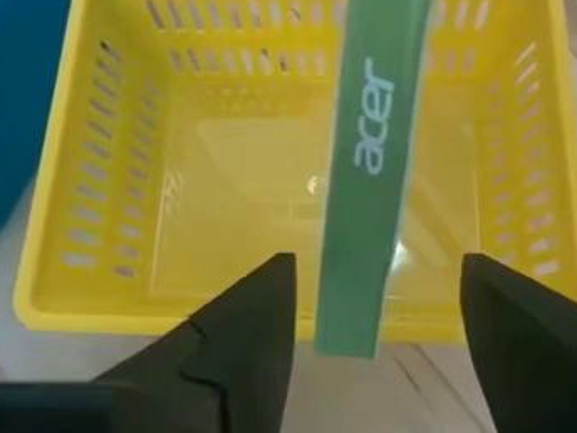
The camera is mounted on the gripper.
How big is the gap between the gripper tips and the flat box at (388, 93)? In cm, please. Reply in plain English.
About 3.7 cm from the flat box at (388, 93).
